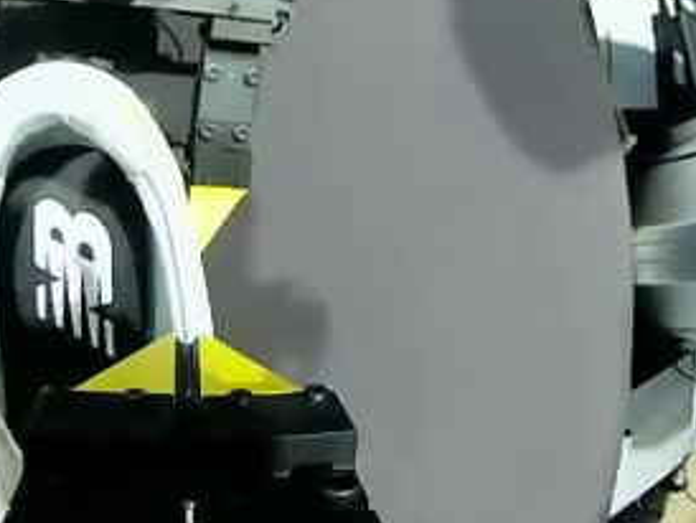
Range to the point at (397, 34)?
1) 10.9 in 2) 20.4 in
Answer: 1
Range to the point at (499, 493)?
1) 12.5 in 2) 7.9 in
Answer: 1
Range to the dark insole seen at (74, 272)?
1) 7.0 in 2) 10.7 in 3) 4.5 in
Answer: 1
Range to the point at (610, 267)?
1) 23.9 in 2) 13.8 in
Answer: 2
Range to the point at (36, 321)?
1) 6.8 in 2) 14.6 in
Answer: 1
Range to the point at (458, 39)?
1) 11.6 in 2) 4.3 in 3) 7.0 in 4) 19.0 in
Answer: 1
